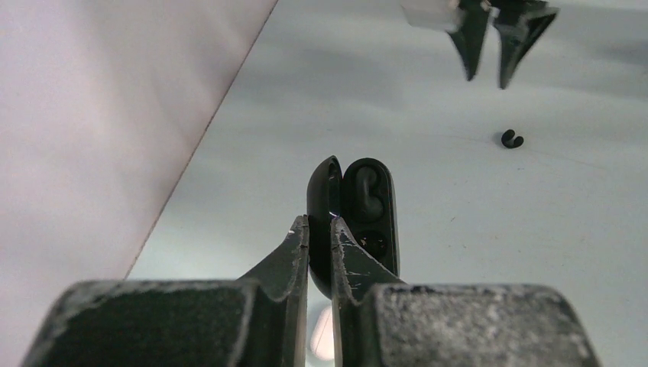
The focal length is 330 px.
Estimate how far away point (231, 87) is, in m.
0.639
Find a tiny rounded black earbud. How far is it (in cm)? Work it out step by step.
Pixel: (367, 206)
Edge pixels: (368, 167), (368, 222)
Apparent span = 222 - 167 = 55 px
True span: about 2.7 cm
Distance = focal length * true span / apparent span = 330 * 2.7 / 55 = 16.2 cm
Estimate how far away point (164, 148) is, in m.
0.558
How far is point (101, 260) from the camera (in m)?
0.518
